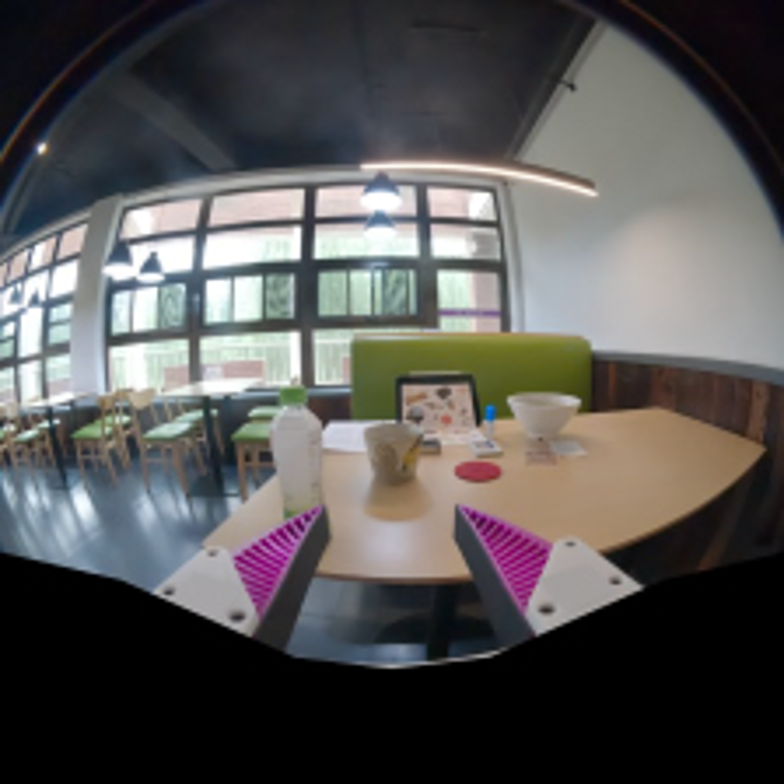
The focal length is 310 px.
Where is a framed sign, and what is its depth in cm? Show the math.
Position in the image: (435, 400)
Edge pixels: (397, 407), (474, 407)
Size in pixels = 474 - 397 = 77 px
Real size: about 23.2 cm
Depth = focal length * real size / size in pixels = 310 * 23.2 / 77 = 93.4 cm
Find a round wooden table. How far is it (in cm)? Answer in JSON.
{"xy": [614, 470], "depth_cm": 45.6}
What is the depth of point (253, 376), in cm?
331.7
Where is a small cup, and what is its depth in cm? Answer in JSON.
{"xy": [390, 449], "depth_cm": 49.2}
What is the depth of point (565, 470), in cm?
49.6
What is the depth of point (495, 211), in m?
3.201
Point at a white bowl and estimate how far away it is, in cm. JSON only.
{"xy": [544, 418], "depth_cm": 65.3}
